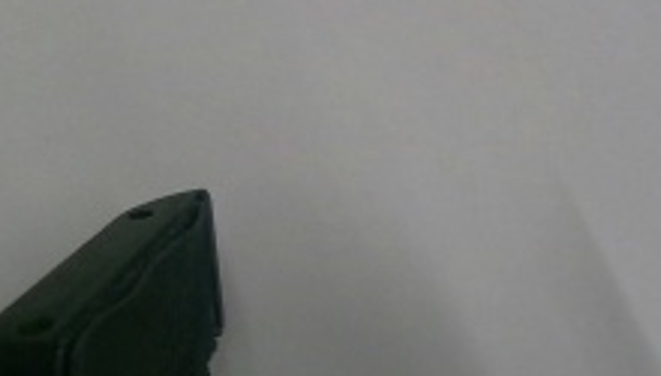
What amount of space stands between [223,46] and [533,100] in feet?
0.251

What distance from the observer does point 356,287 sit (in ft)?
0.394

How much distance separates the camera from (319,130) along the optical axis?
133 millimetres

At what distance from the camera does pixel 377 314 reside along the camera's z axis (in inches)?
4.68

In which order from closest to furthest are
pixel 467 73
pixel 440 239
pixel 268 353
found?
pixel 268 353 < pixel 440 239 < pixel 467 73

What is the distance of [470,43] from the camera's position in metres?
0.160

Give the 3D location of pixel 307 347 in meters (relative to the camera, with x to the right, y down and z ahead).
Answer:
(-0.003, 0.027, 0.112)

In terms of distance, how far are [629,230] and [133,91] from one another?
0.114m

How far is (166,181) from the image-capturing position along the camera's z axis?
0.117 meters

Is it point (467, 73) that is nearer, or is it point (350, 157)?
point (350, 157)

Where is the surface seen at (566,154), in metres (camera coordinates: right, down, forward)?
(0.058, -0.008, 0.155)

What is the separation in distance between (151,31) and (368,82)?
4.4 centimetres

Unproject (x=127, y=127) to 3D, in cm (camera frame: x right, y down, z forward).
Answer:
(-3.4, -1.0, 11.9)

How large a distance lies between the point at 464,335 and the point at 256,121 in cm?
5.7

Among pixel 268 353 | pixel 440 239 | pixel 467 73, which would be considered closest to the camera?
pixel 268 353

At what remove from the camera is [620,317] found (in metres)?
0.138

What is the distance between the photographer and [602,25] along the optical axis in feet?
0.608

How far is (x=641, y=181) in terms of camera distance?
160 millimetres

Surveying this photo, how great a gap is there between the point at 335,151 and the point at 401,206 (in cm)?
1.7

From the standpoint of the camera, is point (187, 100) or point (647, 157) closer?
point (187, 100)

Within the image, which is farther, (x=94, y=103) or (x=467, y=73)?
(x=467, y=73)

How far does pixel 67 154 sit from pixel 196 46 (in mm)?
33

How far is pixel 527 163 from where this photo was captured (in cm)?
14.8
